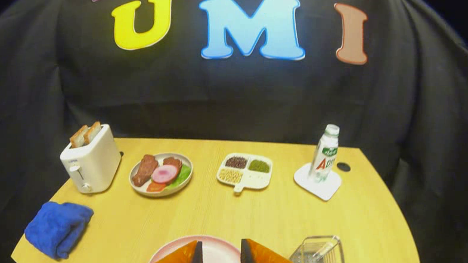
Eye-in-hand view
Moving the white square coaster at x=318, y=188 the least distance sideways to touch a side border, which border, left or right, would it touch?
right

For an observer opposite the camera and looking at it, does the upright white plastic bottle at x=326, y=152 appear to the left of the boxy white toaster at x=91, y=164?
yes

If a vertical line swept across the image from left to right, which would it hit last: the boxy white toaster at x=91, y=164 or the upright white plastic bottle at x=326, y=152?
the upright white plastic bottle

